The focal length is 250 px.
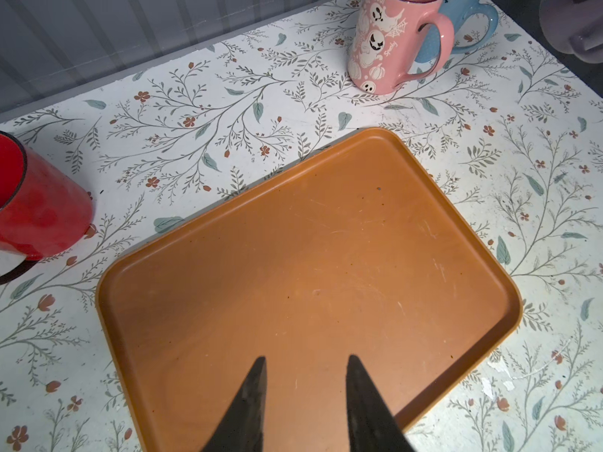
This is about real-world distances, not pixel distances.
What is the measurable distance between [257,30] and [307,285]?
374 mm

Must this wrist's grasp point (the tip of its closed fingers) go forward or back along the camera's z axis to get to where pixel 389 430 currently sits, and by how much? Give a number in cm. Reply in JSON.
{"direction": "back", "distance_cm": 3.2}

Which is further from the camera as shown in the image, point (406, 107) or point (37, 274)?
point (406, 107)

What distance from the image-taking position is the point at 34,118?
1.068 feet

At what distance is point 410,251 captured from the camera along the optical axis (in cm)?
28.9

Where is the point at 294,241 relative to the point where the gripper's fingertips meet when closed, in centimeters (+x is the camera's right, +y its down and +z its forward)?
(-0.8, -3.4, 19.3)

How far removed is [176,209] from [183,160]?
0.062 m

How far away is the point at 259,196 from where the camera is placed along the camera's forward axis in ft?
0.991

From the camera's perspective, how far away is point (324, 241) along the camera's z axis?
288 millimetres

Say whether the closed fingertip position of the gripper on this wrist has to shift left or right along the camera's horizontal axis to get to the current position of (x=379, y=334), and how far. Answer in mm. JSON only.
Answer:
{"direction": "right", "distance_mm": 80}

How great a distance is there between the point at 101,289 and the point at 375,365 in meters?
0.279

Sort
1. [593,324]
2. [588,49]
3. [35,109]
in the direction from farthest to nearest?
[35,109], [593,324], [588,49]

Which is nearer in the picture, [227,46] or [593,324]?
[593,324]

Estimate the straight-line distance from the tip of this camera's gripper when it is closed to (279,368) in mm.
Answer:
172

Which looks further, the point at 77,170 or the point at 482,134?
the point at 482,134

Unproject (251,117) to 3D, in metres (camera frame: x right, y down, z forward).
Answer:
(-0.067, -0.137, 0.343)

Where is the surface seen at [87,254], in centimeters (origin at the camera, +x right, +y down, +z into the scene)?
(-22.9, 2.8, 27.5)

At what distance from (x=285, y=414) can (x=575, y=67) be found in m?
0.680

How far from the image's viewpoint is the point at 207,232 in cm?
28.6

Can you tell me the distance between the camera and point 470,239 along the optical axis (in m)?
0.293

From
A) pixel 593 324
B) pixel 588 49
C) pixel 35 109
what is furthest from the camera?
pixel 35 109

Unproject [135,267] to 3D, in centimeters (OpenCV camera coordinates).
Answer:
(-17.4, 4.0, 27.0)

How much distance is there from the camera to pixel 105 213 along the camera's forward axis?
11.44 inches

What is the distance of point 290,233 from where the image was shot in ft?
0.950

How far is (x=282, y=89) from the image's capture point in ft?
1.186

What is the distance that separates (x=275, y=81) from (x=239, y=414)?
38.5 centimetres

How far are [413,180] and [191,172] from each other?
0.909 ft
